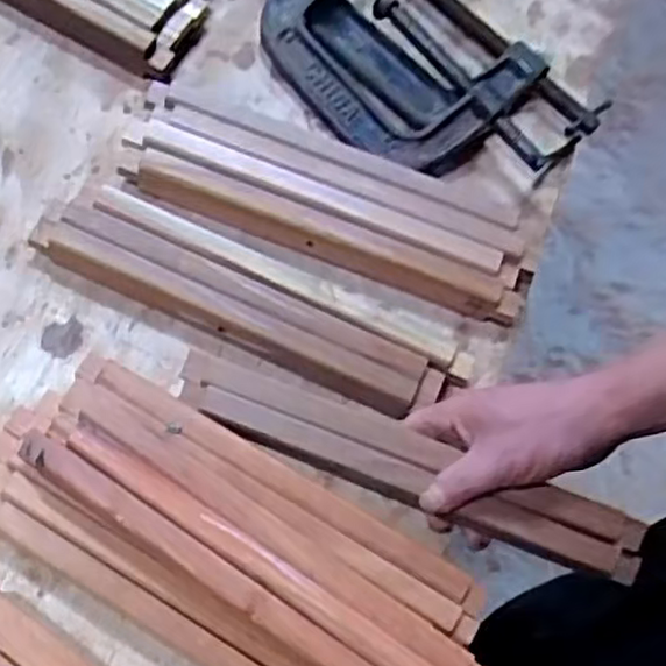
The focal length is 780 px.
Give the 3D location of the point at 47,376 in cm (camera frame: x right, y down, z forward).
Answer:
(-20.4, 2.9, 53.8)

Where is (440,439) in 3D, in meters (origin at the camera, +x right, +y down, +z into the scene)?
(0.068, 0.074, 0.539)

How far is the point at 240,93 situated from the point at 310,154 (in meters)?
0.085

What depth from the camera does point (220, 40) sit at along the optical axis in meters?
0.717

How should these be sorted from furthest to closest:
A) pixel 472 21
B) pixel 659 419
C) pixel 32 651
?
pixel 472 21 → pixel 659 419 → pixel 32 651

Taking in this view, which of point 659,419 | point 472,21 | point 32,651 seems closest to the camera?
point 32,651

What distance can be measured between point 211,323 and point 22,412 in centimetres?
15.1

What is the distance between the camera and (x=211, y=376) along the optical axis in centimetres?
54.3

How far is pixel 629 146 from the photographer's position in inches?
73.64

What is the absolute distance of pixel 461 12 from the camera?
0.798m

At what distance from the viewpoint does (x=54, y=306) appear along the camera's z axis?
564 millimetres

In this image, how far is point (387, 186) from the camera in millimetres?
651

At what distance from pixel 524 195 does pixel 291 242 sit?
0.203m

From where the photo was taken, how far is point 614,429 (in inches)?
19.54

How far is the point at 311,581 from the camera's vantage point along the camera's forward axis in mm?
457

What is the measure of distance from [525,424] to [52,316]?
0.331 metres

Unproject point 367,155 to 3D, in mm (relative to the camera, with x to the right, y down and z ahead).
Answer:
(19, -129, 664)

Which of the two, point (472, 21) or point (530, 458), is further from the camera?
point (472, 21)

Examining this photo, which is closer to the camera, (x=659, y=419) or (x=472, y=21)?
(x=659, y=419)

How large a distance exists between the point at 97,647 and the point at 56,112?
429mm

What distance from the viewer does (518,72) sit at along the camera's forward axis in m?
0.744

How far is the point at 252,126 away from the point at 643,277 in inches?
47.66
